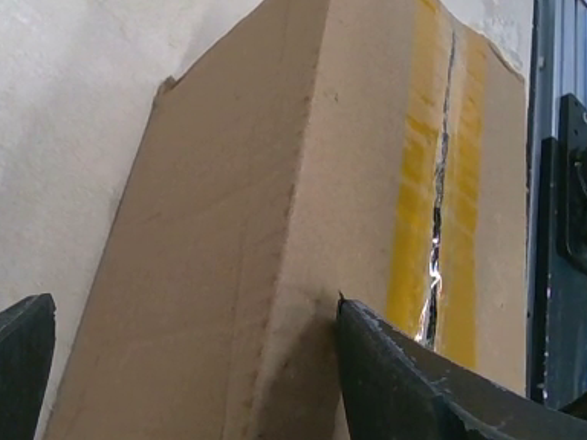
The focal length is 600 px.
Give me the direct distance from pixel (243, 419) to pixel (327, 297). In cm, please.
Best guess: 3.8 cm.
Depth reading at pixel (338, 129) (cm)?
Close to 17.2 cm.
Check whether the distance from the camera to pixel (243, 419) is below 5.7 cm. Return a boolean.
false
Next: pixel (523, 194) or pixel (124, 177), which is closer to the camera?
Pixel (523, 194) is the nearer one.
